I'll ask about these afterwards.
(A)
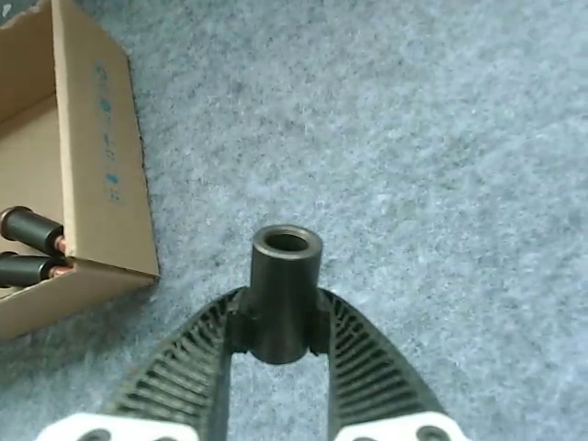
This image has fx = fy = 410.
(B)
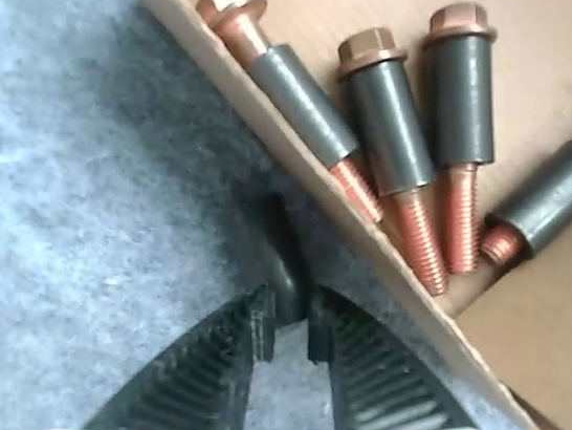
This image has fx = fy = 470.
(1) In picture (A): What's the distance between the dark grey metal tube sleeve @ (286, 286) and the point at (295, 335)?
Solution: 1.6 cm
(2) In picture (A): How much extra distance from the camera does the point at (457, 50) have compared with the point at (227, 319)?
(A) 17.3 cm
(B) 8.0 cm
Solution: B
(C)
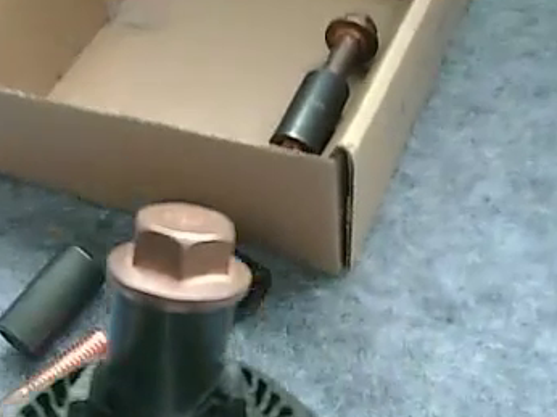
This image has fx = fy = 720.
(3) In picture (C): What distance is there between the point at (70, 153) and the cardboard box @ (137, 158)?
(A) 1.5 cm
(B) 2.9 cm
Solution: B
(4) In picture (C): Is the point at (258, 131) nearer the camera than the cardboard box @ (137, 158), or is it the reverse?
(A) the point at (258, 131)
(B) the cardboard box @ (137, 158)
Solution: B
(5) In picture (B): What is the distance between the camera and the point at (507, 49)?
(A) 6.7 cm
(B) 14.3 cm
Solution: B
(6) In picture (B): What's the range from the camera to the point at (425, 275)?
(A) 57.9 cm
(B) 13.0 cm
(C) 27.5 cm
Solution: B
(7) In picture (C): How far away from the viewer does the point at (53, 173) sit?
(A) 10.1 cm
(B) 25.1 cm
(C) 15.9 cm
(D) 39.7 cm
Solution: B
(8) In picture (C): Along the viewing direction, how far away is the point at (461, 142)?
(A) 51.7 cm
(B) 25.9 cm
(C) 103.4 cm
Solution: B
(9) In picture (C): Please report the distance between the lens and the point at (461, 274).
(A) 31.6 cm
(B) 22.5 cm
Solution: B
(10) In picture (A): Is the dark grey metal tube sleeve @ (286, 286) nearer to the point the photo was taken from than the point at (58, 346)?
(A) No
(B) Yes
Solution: B
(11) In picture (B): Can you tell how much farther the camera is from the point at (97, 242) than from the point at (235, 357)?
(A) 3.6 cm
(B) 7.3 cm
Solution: A
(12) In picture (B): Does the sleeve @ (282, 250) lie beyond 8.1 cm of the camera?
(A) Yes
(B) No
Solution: A
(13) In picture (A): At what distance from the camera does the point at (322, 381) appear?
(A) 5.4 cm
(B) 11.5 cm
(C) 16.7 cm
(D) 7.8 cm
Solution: C
